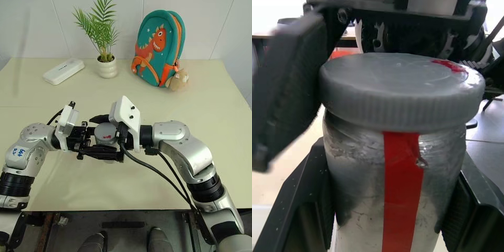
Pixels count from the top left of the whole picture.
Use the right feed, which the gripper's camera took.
### Can you measure the jar located at (356, 199) to the surface at (441, 64)?
I get 5.5 centimetres.

### Taking depth into account, what's the distance between the surface at (405, 234) and the surface at (329, 156)?
Looks like 3.5 centimetres.

### How far from the surface at (362, 239) is the surface at (363, 12)?
Around 8.5 centimetres, point to point.

### Tell me the distance from the camera to the jar located at (356, 199).
6.3 centimetres from the camera.

### How far apart are the surface at (353, 219) and the surface at (331, 176) in real space, point to point?
About 1.6 centimetres apart.

